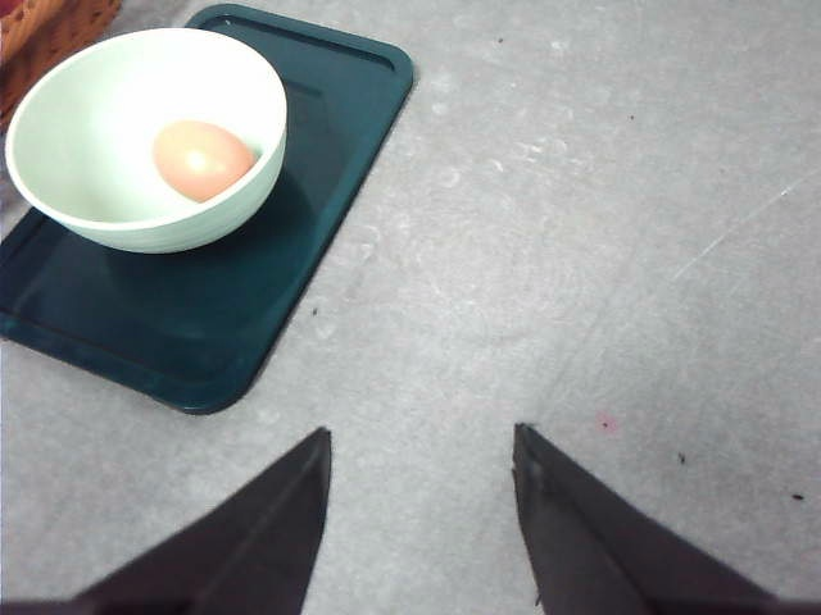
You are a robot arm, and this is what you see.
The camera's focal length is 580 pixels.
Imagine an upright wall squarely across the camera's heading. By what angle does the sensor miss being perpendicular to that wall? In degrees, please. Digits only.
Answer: 27
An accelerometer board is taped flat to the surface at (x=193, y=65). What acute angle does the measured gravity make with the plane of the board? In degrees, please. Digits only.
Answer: 31
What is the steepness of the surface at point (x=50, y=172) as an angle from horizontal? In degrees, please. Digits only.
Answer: 71
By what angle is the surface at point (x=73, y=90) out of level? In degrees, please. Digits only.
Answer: 63
